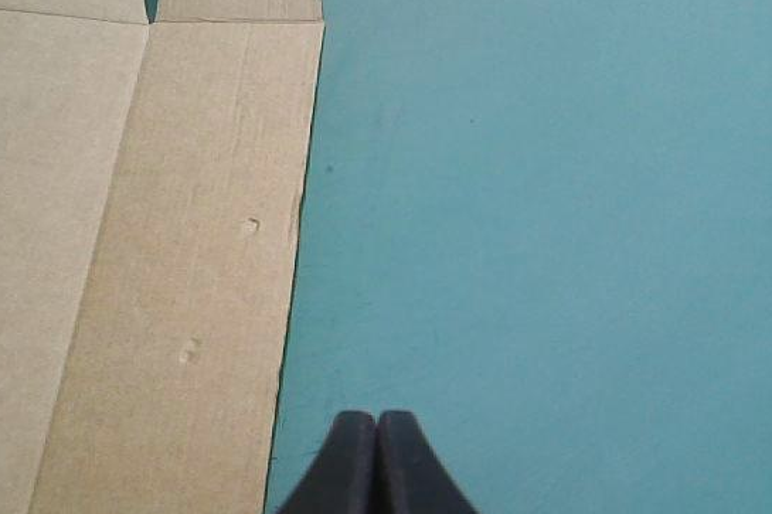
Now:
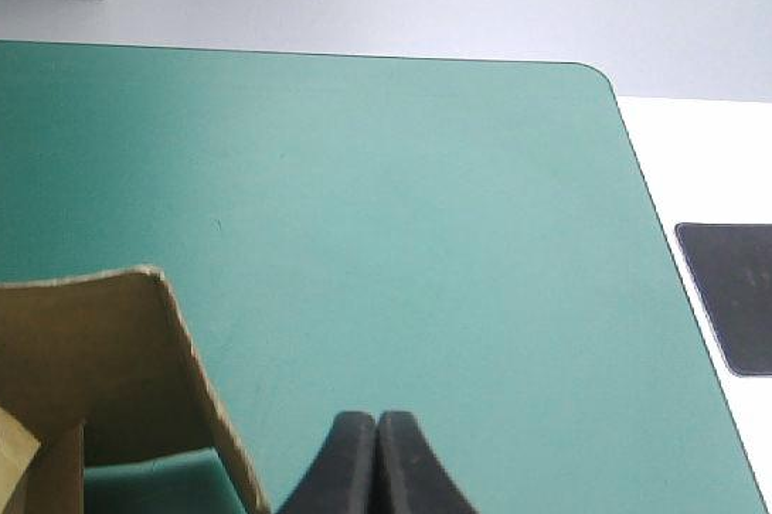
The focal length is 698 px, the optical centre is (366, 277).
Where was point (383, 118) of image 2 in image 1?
out of view
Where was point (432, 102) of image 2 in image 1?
out of view
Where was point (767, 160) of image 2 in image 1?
out of view
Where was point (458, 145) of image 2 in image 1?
out of view
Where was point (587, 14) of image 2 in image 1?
out of view
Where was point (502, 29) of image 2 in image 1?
out of view
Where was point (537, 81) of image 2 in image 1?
out of view
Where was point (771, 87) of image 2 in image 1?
out of view
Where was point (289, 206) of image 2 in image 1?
out of view
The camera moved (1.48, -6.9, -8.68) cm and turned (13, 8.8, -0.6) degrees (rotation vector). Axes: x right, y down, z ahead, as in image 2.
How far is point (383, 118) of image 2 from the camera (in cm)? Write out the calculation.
Same point in image 1: out of view, so can't triangulate
Depth ≈ 62.3 cm
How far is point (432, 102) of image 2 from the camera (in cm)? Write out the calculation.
Same point in image 1: out of view, so can't triangulate
Depth ≈ 64.0 cm
